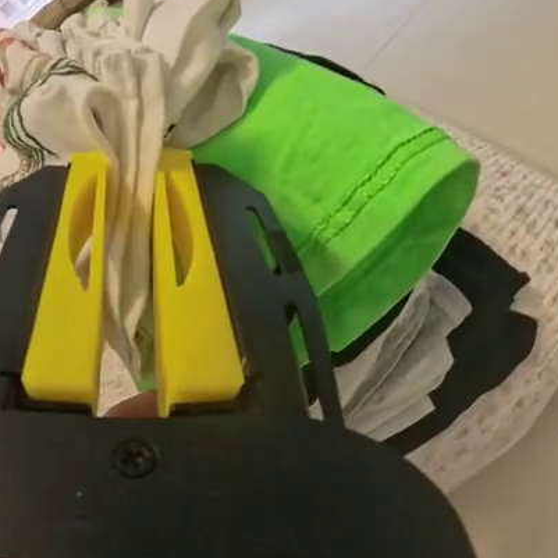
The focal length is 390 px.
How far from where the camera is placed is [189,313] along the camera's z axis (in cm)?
7.6

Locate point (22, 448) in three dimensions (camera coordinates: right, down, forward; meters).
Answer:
(-0.032, 0.026, 0.046)

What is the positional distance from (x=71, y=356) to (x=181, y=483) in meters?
0.03

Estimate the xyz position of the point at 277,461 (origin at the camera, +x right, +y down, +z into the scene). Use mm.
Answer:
(1, 26, 57)

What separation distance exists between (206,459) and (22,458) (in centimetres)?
2.5

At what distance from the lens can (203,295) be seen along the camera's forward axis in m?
0.08

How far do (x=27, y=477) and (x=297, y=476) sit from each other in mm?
37

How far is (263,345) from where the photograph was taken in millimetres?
76

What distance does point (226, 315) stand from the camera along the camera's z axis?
7.8cm

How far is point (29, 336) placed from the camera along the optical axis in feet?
0.20

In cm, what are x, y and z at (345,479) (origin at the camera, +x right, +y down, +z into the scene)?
(1.2, 3.0, 5.8)

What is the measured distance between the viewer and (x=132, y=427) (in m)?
0.05

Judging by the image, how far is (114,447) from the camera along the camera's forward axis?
51 millimetres

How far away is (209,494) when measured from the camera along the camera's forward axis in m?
0.05

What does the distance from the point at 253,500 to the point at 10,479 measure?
32 mm

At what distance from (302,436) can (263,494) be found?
0.41 inches

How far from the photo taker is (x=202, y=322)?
7.5 cm
